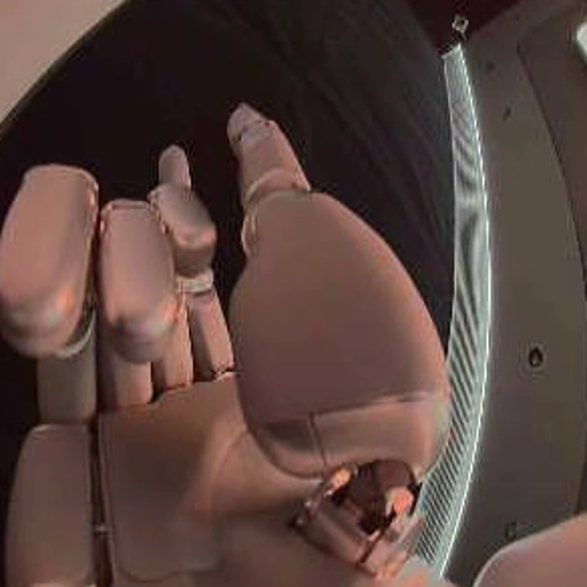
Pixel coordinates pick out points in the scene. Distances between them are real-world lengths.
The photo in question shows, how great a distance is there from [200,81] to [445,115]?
78.02 inches

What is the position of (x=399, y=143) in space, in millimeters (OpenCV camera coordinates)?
(532, -548, 1187)

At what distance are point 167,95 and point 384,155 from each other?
0.908 metres

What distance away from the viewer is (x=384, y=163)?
1076 millimetres

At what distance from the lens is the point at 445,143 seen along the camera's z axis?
1641mm

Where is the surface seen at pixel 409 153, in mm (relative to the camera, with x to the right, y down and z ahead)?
(602, -528, 1238)

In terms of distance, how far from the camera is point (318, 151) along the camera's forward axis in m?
0.828

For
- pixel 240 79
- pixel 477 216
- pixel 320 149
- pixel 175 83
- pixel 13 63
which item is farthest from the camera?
pixel 477 216

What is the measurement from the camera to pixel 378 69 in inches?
46.69

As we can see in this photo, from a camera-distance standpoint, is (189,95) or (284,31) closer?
(189,95)

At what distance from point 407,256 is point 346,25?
940 mm

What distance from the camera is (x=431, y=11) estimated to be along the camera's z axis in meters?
1.930

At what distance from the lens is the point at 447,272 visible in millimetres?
1369

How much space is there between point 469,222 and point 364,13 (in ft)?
4.004

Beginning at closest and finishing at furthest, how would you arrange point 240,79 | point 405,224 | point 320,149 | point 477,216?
point 240,79 < point 320,149 < point 405,224 < point 477,216

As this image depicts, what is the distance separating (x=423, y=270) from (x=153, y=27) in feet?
4.158

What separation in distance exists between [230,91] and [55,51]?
0.560 meters

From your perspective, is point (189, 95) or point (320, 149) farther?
point (320, 149)

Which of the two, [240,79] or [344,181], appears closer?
[240,79]

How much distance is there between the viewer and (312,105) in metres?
0.834

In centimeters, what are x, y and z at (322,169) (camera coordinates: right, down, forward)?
(10.1, -31.3, 83.2)

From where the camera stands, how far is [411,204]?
46.42 inches

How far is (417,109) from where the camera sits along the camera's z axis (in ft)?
4.621
